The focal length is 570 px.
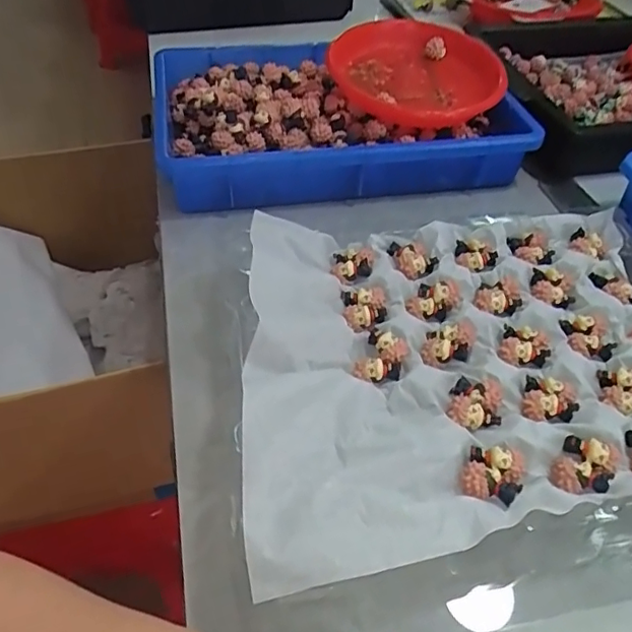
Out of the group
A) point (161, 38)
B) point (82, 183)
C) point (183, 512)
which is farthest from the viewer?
point (161, 38)

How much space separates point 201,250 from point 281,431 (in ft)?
0.78

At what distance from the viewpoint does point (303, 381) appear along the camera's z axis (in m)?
0.35

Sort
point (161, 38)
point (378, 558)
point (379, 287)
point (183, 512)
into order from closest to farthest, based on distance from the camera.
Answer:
point (378, 558), point (183, 512), point (379, 287), point (161, 38)

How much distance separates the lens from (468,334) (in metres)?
0.39

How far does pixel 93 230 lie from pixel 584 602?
73.4cm

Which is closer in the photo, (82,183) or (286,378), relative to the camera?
(286,378)

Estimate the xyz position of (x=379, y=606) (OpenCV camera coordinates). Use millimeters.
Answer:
(34, 157, 307)

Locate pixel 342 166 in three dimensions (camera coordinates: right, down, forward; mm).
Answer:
(25, -137, 518)

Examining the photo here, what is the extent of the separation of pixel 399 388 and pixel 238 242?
0.22 metres

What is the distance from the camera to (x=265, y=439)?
1.018ft

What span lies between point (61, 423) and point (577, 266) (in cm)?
43.4

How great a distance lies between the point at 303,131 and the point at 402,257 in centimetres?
19.9

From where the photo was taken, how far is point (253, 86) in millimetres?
597

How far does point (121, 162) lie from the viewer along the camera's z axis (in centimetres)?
73.3

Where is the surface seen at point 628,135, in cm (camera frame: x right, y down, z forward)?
(33.0, -19.0, 60.0)

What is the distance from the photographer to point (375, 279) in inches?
16.75

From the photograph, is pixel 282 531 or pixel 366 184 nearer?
pixel 282 531

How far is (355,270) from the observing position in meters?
0.43

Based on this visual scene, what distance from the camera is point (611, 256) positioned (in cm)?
46.0

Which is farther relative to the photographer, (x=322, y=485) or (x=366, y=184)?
(x=366, y=184)

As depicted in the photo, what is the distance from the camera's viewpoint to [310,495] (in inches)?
11.52

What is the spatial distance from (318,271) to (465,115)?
259mm
